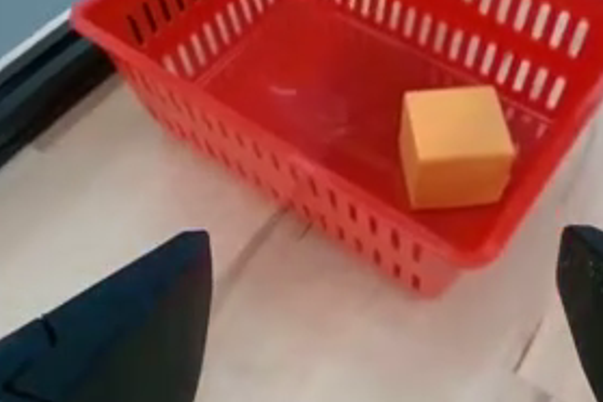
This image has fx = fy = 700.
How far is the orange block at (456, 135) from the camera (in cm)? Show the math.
Real size ≈ 3.9 cm
Opposite edges: (454, 90), (461, 206)
Size in pixels = sqrt((461 - 454)^2 + (206 - 90)^2) = 116 px
Distance from the camera = focal length * real size / size in pixels = 700 * 3.9 / 116 = 23.5 cm
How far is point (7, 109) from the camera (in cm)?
25.9
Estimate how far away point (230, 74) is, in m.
0.28
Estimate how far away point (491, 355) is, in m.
0.21
